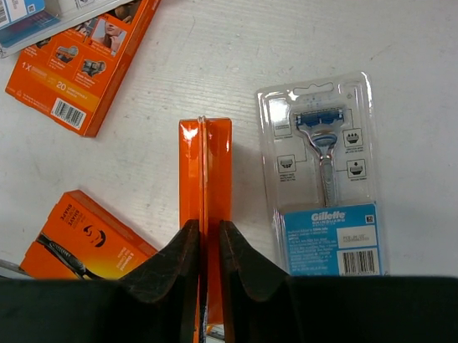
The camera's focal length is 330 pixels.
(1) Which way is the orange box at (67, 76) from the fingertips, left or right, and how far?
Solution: left 135mm
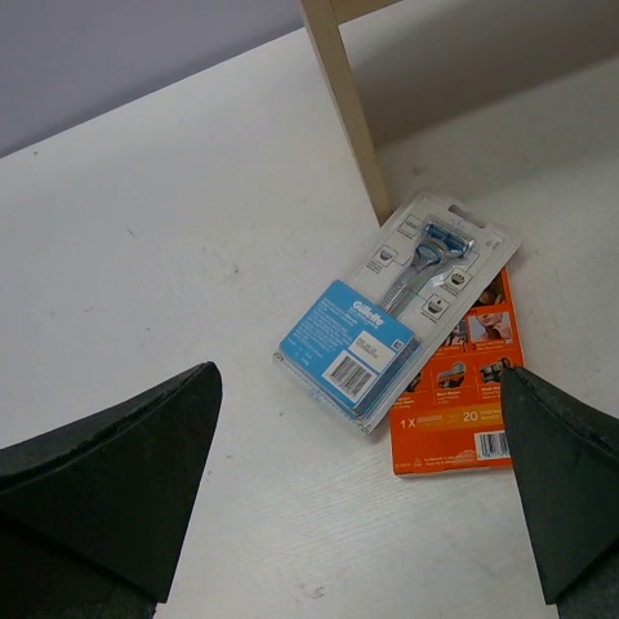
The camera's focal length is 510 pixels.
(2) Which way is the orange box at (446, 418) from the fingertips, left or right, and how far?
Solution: right 51mm
